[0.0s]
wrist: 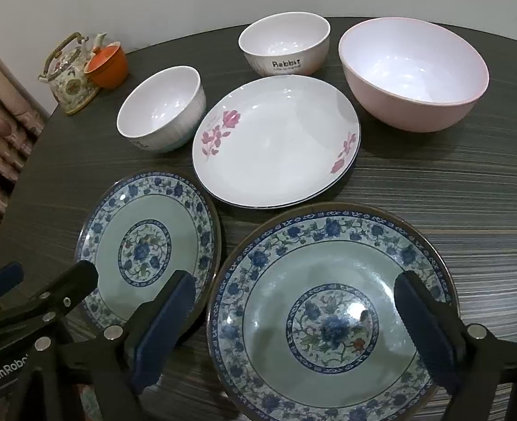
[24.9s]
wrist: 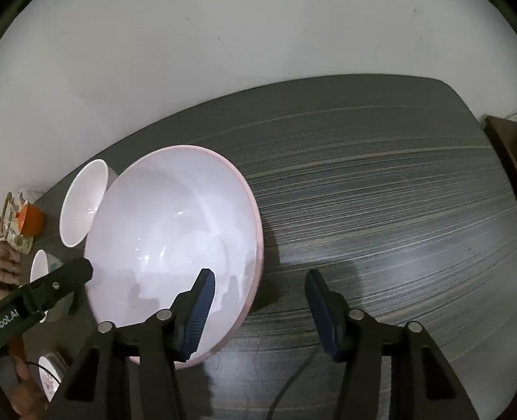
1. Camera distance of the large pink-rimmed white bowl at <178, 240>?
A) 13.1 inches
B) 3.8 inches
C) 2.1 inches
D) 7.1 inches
D
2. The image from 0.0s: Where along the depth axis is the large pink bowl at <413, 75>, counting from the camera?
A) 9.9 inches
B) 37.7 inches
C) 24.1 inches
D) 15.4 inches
A
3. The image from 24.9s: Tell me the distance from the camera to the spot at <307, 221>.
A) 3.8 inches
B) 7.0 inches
B
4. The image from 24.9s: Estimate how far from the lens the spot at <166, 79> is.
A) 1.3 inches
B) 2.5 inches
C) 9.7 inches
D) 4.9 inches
C
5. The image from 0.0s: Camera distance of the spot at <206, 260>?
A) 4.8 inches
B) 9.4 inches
B
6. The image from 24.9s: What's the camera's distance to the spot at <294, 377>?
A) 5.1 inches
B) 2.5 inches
A
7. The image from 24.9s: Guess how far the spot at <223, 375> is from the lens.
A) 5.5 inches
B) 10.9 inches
A
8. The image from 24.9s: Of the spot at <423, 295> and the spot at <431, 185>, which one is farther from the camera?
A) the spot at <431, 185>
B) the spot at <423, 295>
A
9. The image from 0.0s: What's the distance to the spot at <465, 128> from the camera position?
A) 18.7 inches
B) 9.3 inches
B
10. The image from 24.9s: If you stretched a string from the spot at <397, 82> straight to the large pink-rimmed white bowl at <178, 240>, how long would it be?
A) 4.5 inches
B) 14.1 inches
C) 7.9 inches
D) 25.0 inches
B
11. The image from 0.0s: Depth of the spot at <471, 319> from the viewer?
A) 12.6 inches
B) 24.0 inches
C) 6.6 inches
C
